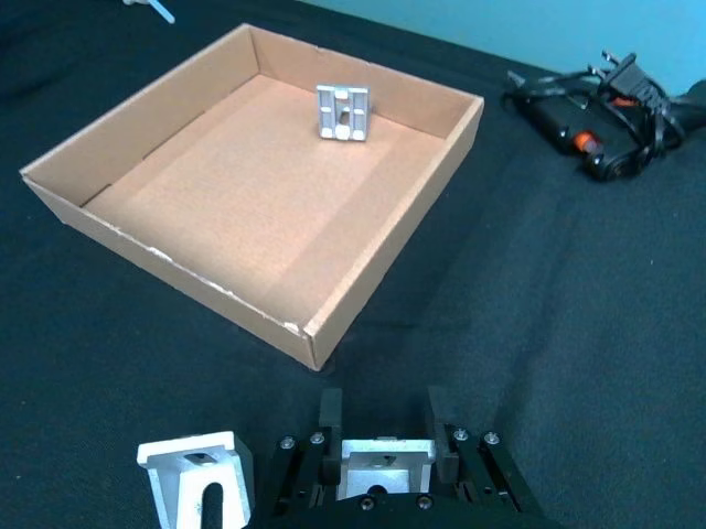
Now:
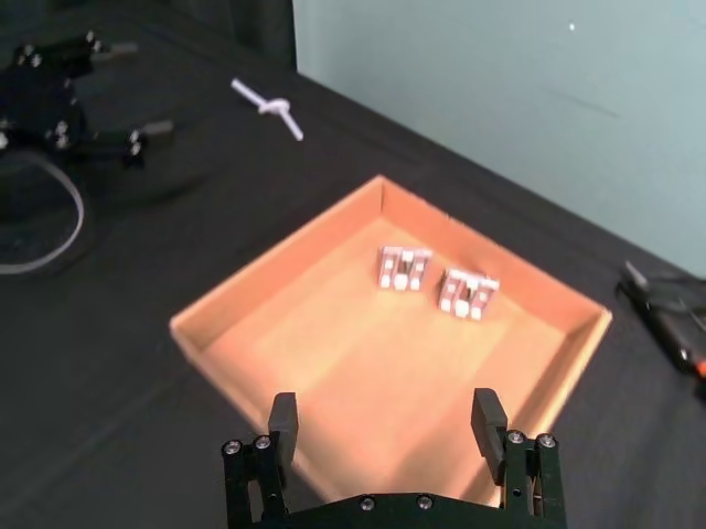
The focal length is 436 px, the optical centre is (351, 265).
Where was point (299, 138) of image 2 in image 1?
[171, 21]
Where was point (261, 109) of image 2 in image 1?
[128, 1]
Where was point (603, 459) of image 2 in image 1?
[491, 233]
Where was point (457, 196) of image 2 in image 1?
[338, 46]
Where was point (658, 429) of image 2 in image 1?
[542, 201]
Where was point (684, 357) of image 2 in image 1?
[563, 135]
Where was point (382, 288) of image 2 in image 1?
[262, 131]
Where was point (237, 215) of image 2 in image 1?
[108, 95]
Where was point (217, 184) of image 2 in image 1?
[84, 72]
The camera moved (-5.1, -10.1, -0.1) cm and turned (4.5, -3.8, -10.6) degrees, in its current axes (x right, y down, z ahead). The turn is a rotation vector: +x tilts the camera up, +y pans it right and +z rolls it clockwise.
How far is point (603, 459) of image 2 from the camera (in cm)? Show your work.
Same point in image 1: (491, 233)
Lens distortion: small
Without the rotation = (491, 233) rotated by (-4.5, 3.8, 10.6) degrees = (524, 296)
Disparity in y = 296 - 459 = -163 px
Pixels from centre = 296 - 265 = 31 px
Depth = (focal length · move down - pixels from centre · move ahead) / disparity = (436 · (-10.1) - 31 · (-0.1)) / (-163) = (-4403.6 - (-3.1)) / (-163) = -4400.5 / (-163) = 27.0 cm
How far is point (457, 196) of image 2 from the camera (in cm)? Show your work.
Same point in image 1: (338, 46)
Lens distortion: small
Without the rotation = (338, 46) rotated by (-4.5, 3.8, 10.6) degrees = (403, 90)
Disparity in y = 90 - 196 = -106 px
Pixels from centre = 90 - 265 = -175 px
Depth = (focal length · move down - pixels from centre · move ahead) / disparity = (436 · (-10.1) - (-175) · (-0.1)) / (-106) = (-4403.6 - 17.5) / (-106) = -4421.1 / (-106) = 41.7 cm
